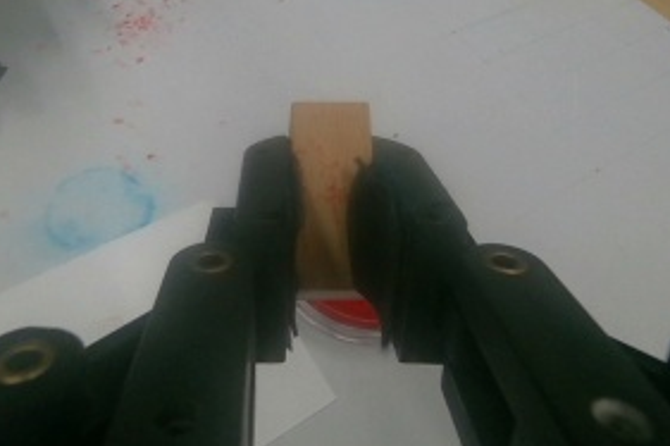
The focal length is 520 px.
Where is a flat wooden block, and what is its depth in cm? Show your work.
Pixel: (330, 177)
Edges: (331, 103), (331, 292)
Size in pixels = 292 - 103 = 189 px
Actual size ≈ 3.8 cm
Distance from the camera = focal length * actual size / size in pixels = 520 * 3.8 / 189 = 10.5 cm
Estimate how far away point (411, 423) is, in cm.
19.9
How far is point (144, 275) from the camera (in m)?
0.22
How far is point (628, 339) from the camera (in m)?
0.23
